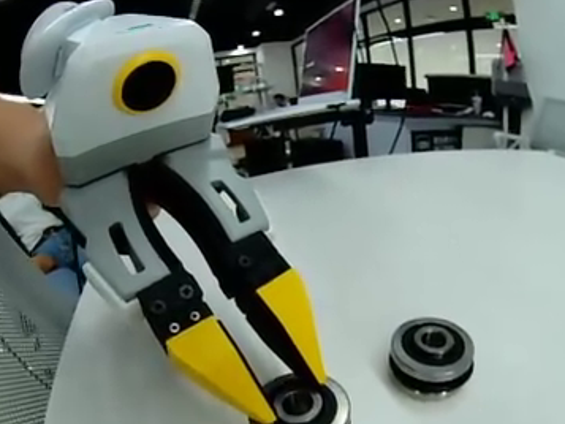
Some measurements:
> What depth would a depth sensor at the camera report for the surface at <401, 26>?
3.82 metres
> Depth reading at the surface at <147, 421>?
0.13 metres
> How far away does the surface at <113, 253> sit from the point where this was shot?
0.12 metres
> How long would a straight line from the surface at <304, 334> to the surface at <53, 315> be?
0.24 metres
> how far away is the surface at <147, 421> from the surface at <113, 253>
0.09 metres
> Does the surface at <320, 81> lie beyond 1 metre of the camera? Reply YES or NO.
NO
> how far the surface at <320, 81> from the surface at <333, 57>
0.09 metres
